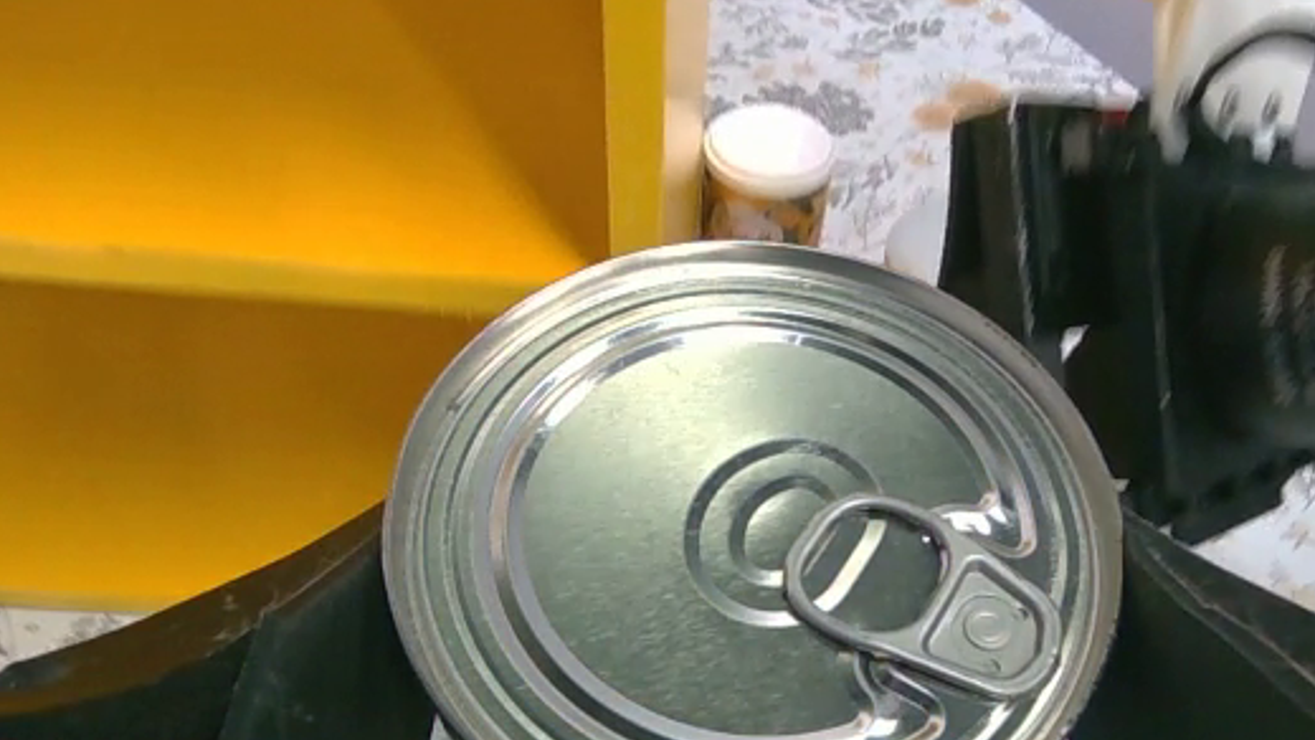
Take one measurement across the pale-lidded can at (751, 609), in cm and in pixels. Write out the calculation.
True span ~ 7.8 cm
Endpoints: (393, 609), (1116, 609)
Span in pixels = 1116 - 393 = 723 px
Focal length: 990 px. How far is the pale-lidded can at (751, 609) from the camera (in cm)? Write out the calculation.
Depth = focal length * true span / span in pixels = 990 * 7.8 / 723 = 10.7 cm
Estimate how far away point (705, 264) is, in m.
0.138
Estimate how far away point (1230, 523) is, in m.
0.226
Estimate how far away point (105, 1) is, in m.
0.317
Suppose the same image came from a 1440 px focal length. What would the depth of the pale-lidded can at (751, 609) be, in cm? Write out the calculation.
Depth = focal length * true span / span in pixels = 1440 * 7.8 / 723 = 15.5 cm
